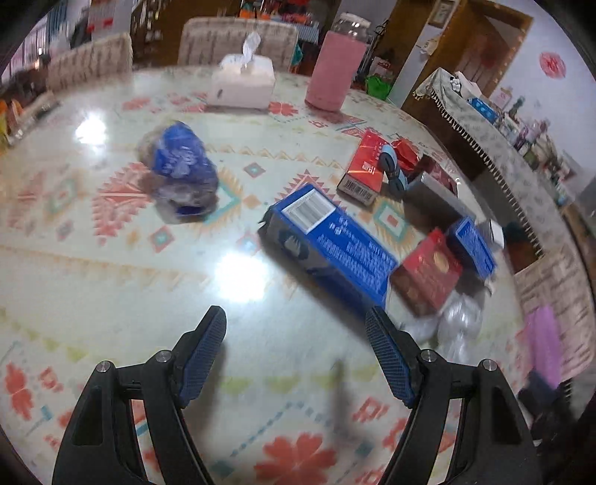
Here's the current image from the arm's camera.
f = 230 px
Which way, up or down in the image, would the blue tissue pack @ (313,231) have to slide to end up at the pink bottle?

up

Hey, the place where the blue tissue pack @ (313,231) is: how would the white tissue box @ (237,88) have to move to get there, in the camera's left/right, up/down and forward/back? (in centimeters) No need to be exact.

right by 9 cm, down by 21 cm, back by 10 cm

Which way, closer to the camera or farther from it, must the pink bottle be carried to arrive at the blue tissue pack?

closer

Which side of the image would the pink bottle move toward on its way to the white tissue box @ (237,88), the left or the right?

left

